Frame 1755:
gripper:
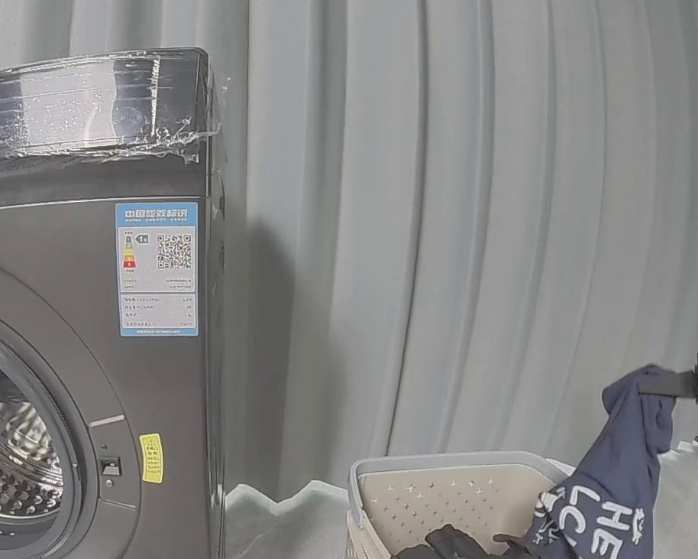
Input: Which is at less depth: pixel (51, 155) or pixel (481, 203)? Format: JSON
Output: {"answer": "pixel (51, 155)"}
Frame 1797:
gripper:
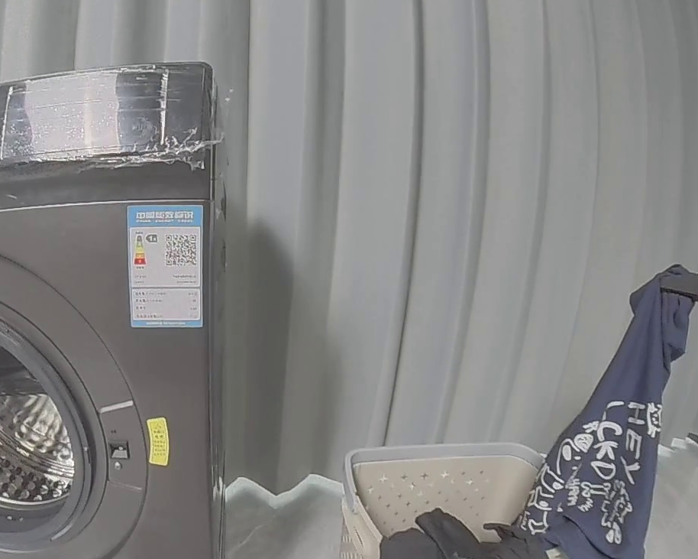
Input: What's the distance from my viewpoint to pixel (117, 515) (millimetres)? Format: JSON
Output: {"answer_mm": 343}
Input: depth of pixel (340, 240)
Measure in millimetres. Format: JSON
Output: {"answer_mm": 1000}
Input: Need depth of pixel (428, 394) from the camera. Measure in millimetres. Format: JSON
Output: {"answer_mm": 1052}
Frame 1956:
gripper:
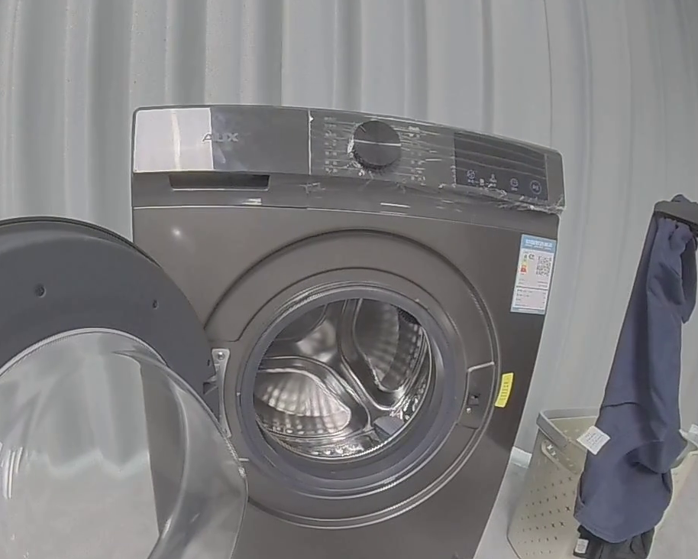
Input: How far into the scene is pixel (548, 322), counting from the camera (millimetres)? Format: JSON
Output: {"answer_mm": 1300}
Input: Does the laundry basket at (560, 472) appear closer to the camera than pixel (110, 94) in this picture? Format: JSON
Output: {"answer": true}
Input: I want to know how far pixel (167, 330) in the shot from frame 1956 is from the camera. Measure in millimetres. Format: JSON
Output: {"answer_mm": 364}
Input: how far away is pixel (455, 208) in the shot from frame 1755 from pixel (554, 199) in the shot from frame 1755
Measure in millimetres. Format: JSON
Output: {"answer_mm": 344}
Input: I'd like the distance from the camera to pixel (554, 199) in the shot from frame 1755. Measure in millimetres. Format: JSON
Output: {"answer_mm": 1102}
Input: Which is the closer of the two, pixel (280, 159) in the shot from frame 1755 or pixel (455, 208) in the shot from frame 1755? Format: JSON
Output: {"answer": "pixel (280, 159) in the shot from frame 1755"}
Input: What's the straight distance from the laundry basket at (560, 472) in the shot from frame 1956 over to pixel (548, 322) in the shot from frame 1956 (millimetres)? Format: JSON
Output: {"answer_mm": 640}
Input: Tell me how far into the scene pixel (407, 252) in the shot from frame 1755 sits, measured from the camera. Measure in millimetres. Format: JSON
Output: {"answer_mm": 923}
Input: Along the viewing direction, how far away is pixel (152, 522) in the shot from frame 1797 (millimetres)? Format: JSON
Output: {"answer_mm": 352}
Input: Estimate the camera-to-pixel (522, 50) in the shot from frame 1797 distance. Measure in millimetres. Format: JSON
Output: {"answer_mm": 1009}
